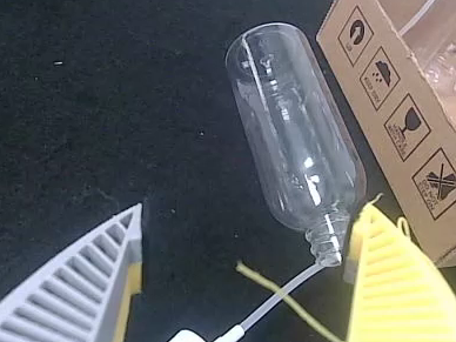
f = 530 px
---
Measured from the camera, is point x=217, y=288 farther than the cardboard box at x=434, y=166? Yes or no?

No.

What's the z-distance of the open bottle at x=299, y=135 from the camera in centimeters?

The open bottle at x=299, y=135 sits about 22.5 centimetres away.

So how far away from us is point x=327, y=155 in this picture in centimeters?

21.7 centimetres from the camera.

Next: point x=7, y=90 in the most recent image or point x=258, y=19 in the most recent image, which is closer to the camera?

Point x=7, y=90 in the most recent image, I think.

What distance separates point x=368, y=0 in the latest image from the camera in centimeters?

About 27.0 centimetres.

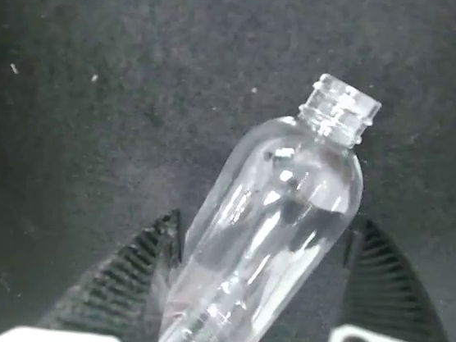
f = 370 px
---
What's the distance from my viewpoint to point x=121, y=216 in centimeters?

14.3 centimetres from the camera.

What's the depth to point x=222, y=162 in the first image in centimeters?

Point x=222, y=162 in the first image sits about 23.5 centimetres away.

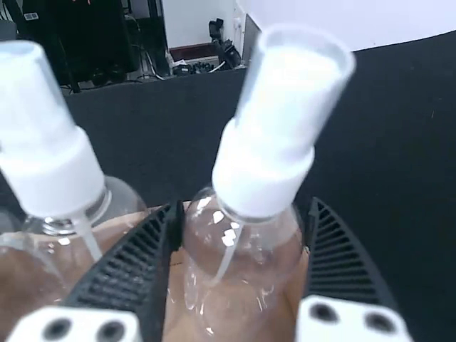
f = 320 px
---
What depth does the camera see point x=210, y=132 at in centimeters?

Maybe 25.5 centimetres.

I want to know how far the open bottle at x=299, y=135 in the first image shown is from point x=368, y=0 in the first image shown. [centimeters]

Around 9.4 centimetres, point to point.

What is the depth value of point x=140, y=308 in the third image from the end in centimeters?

Estimated at 18.7 centimetres.

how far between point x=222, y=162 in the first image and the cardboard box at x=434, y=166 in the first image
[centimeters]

About 9.1 centimetres, straight-line.

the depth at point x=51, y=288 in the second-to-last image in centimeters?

I'd estimate 15.8 centimetres.

